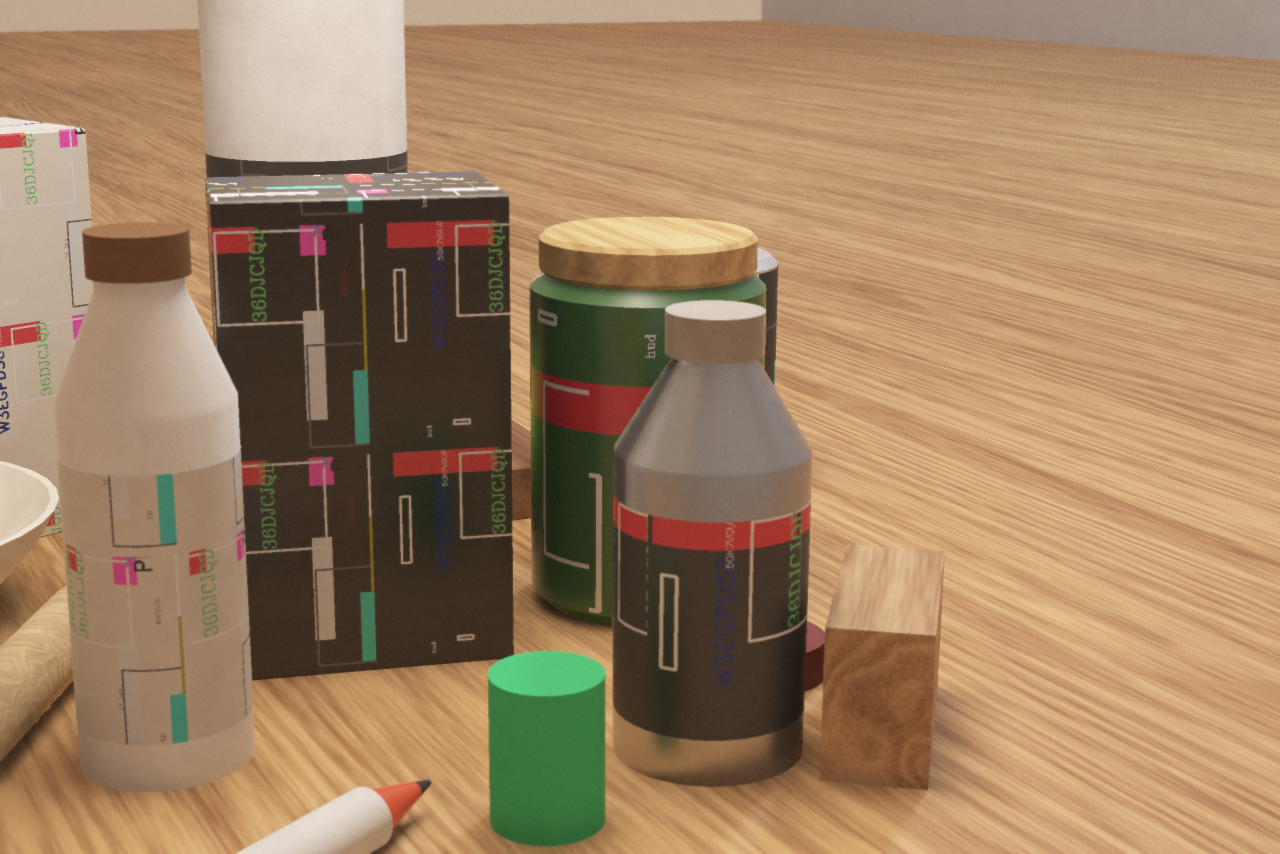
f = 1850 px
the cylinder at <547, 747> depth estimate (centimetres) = 51.2
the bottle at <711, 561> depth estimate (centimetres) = 53.9
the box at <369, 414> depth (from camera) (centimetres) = 62.0
